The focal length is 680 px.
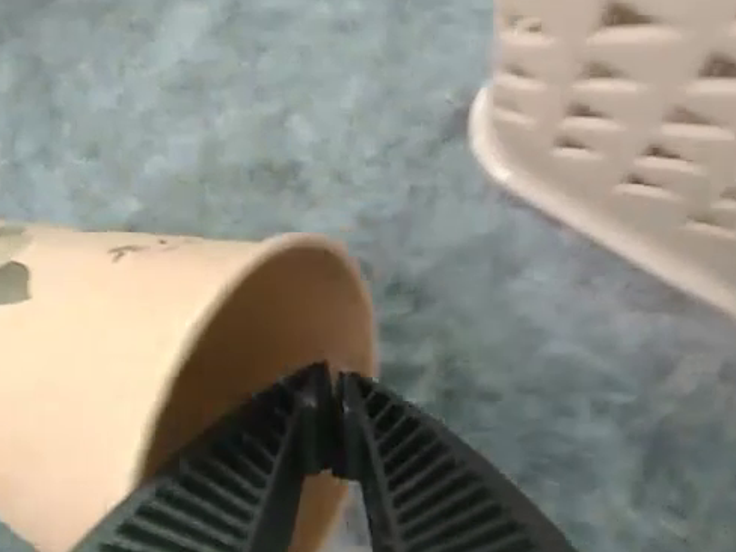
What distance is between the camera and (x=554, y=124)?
142 millimetres

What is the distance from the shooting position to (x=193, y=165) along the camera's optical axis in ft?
0.63

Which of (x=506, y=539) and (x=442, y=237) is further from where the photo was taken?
(x=442, y=237)

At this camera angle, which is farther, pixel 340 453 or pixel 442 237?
pixel 442 237

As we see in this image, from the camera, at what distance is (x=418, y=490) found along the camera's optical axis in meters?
0.10

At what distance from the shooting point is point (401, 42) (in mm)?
190

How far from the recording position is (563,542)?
0.289 feet

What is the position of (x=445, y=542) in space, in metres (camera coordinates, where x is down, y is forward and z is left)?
(0.034, 0.089, -0.010)

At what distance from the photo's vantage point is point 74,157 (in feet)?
0.65

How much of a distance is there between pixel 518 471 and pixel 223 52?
0.459 feet

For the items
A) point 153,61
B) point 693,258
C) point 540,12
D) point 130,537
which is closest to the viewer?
point 130,537

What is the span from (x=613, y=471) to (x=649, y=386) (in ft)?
0.07

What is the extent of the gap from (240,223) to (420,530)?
0.12 metres

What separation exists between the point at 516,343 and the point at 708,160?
0.07 m

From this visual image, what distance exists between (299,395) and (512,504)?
4.2 cm

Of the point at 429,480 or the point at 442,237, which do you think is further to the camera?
the point at 442,237

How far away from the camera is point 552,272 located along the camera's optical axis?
0.18 metres

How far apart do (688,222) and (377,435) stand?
0.08 metres

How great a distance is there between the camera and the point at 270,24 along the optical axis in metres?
0.20

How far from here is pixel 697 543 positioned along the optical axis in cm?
16.3

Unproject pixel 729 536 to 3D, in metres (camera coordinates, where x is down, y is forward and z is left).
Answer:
(0.061, 0.163, -0.085)

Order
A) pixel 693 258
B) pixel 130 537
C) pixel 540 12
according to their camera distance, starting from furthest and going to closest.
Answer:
pixel 693 258 → pixel 540 12 → pixel 130 537

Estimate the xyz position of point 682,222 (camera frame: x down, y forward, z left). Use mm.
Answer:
(-11, 143, -65)
